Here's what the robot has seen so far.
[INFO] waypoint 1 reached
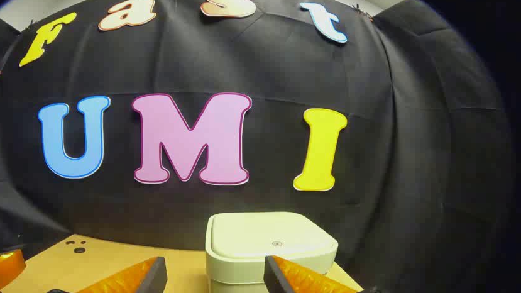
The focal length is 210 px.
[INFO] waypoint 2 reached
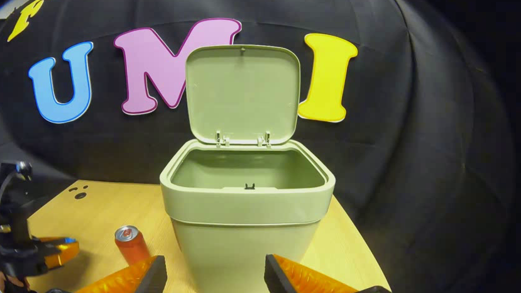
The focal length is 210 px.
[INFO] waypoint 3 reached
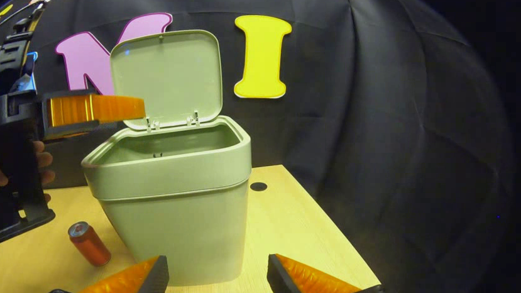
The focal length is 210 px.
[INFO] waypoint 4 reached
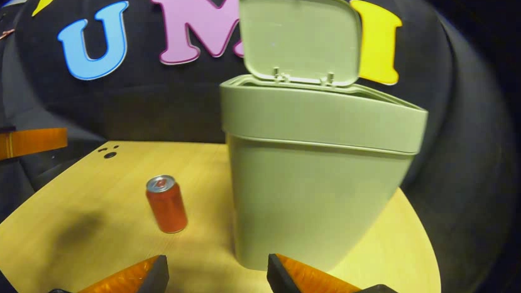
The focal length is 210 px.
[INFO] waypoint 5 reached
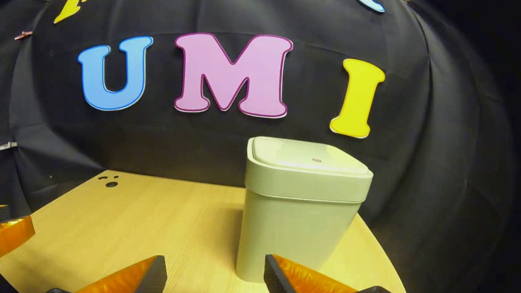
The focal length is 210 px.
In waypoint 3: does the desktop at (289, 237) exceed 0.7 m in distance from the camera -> No
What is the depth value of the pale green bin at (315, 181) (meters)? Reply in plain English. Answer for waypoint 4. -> The z-distance from the camera to the pale green bin at (315, 181) is 0.176 m.
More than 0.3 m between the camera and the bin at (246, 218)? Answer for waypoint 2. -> No
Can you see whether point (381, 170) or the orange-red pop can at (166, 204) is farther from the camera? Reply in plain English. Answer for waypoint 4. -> Comparing the orange-red pop can at (166, 204) and point (381, 170), the more distant object is the orange-red pop can at (166, 204).
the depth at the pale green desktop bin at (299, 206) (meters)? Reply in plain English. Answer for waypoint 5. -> Seen from the camera, the pale green desktop bin at (299, 206) lies at a depth of 0.272 m.
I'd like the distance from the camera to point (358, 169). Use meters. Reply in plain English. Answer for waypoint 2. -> Along the camera's viewing axis, point (358, 169) is 0.686 m out.
